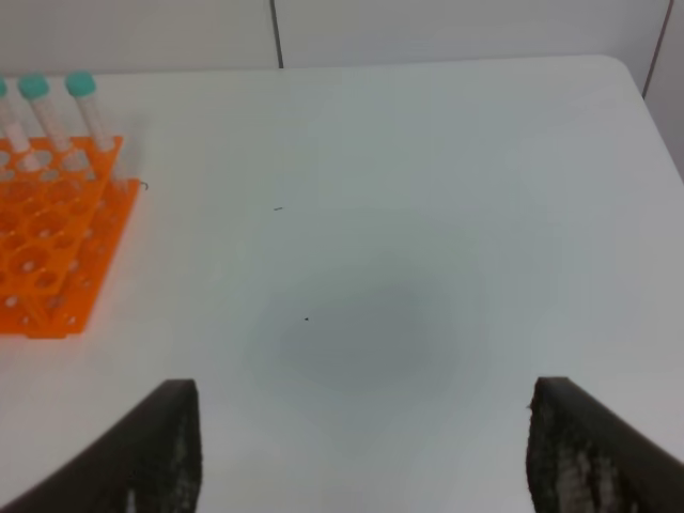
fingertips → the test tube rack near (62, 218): 15 inches
